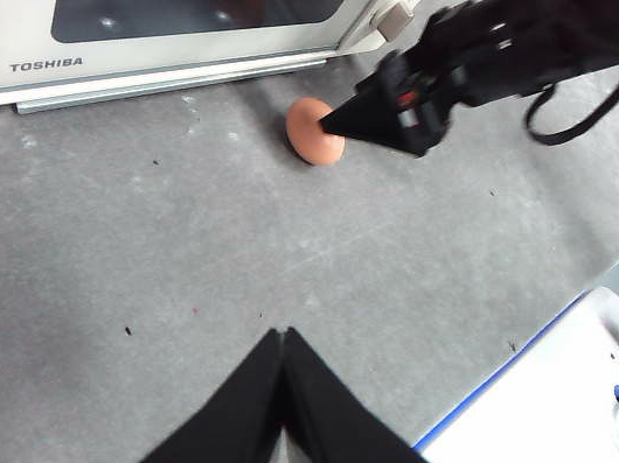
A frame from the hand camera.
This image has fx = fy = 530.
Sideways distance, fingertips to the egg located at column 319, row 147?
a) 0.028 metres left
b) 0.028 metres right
b
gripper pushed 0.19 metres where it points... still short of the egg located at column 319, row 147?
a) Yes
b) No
a
